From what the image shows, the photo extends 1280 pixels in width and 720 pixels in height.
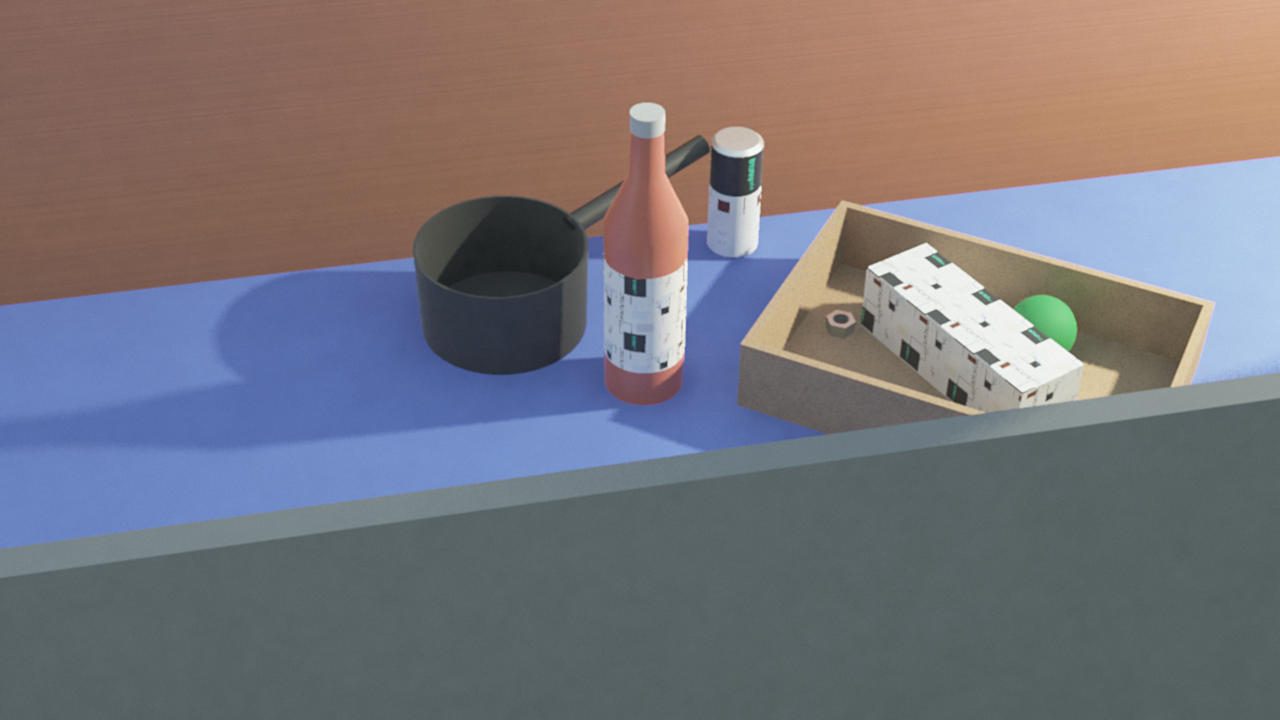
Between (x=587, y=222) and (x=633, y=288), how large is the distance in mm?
186

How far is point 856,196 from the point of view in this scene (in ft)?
7.08

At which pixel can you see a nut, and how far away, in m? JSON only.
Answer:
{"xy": [840, 324], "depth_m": 1.793}

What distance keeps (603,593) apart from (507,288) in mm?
921

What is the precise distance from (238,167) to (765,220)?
57.0cm

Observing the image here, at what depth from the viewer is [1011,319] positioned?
170.7cm

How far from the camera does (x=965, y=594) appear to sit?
1025 mm

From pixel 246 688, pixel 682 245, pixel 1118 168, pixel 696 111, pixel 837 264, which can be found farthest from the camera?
pixel 1118 168

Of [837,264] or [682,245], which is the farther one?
[837,264]

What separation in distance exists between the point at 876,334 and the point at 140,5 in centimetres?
80.4

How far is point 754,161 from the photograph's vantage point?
1.83m

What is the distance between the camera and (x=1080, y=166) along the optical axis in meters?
2.20

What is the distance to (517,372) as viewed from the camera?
1.75 metres

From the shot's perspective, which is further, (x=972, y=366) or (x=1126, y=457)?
(x=972, y=366)

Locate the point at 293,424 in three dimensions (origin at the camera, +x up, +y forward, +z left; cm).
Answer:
(-6.0, 169.7, 32.4)

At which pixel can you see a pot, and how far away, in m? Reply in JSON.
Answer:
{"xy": [507, 265], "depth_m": 1.871}

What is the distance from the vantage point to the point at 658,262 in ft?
5.30

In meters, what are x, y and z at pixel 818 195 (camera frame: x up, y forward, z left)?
(0.194, 2.144, -0.211)

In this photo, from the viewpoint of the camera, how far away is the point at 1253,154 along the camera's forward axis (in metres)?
2.25
